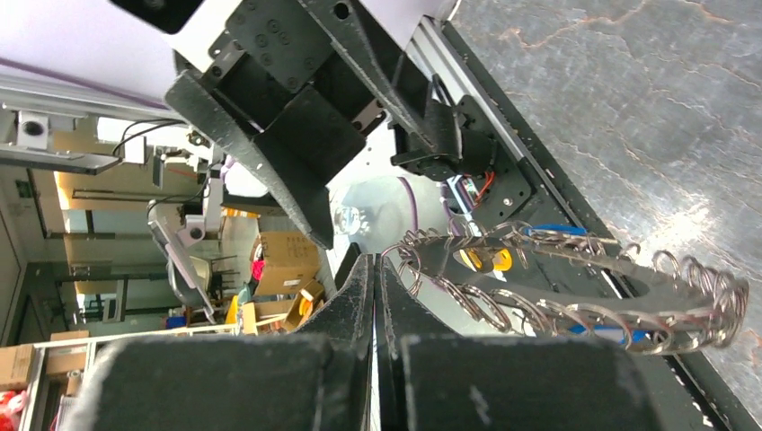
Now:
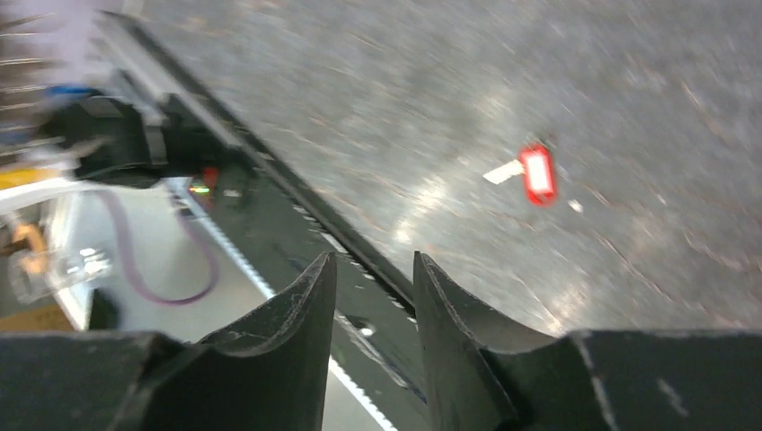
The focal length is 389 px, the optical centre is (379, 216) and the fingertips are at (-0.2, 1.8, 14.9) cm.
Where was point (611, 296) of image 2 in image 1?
out of view
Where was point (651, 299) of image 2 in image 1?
out of view
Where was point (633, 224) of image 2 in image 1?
out of view
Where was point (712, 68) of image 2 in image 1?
out of view
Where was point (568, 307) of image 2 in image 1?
out of view
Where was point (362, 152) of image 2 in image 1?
[685, 200]
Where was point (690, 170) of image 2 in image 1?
out of view
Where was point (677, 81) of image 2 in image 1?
out of view
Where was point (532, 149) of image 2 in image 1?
out of view
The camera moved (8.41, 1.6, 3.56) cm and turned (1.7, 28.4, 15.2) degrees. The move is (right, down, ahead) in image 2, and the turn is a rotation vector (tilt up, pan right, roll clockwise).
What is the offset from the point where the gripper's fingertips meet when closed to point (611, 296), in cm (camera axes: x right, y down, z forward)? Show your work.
Match in image 1: out of view, so can't triangulate
Estimated depth ≈ 29.4 cm
Right of the camera ≈ 17.8 cm
Down from the camera ≈ 6.2 cm
Offset = (right, down, depth) - fingertips = (17.8, 6.2, 29.4) - (-0.2, 1.8, 14.9) = (18.0, 4.4, 14.5) cm
Between the fingers? no
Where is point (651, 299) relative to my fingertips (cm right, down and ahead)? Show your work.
Match in image 1: out of view, so can't triangulate
Estimated depth ≈ 28.1 cm
Right of the camera ≈ 19.9 cm
Down from the camera ≈ 6.1 cm
Offset = (right, down, depth) - fingertips = (19.9, 6.1, 28.1) - (-0.2, 1.8, 14.9) = (20.1, 4.3, 13.2) cm
Between the fingers? no
